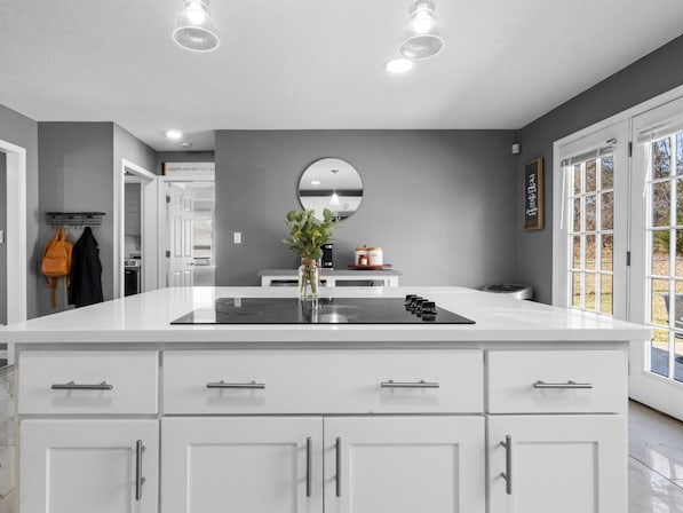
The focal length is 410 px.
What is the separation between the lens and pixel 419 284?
179 inches

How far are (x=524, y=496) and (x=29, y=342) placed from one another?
131 centimetres

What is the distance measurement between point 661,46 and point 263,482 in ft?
11.1

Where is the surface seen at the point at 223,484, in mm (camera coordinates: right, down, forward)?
(-297, 575, 1039)

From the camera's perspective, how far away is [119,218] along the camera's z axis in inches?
171

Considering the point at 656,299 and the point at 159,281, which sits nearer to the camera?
the point at 656,299

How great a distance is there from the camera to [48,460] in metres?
1.04

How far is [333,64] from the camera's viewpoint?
2.94 metres

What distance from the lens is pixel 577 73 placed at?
3.10 m

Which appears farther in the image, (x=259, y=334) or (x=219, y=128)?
(x=219, y=128)

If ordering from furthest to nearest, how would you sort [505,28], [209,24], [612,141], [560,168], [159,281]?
[159,281]
[560,168]
[612,141]
[505,28]
[209,24]

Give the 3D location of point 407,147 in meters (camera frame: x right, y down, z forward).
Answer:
(0.73, -1.20, 4.55)

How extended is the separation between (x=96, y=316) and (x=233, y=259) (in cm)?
332

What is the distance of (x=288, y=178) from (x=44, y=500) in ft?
12.4

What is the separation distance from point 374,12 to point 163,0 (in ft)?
3.71

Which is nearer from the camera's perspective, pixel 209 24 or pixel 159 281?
pixel 209 24

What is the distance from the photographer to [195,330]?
105 cm

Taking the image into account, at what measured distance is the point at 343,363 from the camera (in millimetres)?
1070

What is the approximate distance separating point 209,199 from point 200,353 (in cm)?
662

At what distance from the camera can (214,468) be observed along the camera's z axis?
1.04 meters

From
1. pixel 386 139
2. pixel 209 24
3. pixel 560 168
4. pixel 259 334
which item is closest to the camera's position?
pixel 259 334

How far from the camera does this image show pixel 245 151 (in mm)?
4512

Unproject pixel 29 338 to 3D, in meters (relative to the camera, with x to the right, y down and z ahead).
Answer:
(-0.78, 0.20, 1.02)
